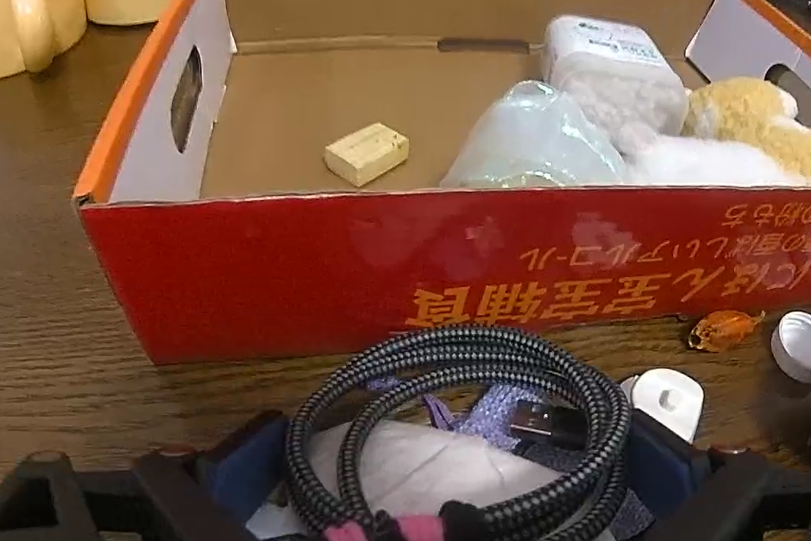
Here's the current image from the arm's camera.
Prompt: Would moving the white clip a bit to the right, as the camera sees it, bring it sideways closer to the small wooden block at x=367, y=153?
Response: No

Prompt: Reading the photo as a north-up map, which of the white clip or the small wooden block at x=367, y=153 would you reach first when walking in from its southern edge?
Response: The white clip

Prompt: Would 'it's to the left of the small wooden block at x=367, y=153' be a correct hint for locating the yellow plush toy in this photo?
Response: No

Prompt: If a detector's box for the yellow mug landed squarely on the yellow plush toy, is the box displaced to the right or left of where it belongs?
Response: Right

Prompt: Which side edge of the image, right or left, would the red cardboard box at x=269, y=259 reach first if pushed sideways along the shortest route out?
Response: Left

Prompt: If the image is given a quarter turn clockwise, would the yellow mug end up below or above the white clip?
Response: Above

